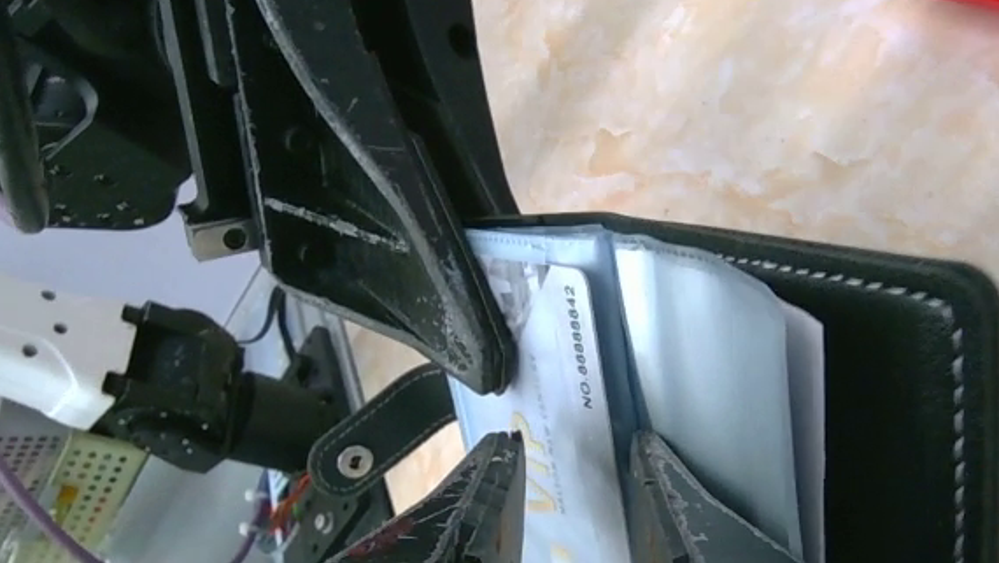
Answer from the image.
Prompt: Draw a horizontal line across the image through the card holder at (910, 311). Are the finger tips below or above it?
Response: Below.

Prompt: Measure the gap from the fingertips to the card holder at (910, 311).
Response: 6.9 centimeters.

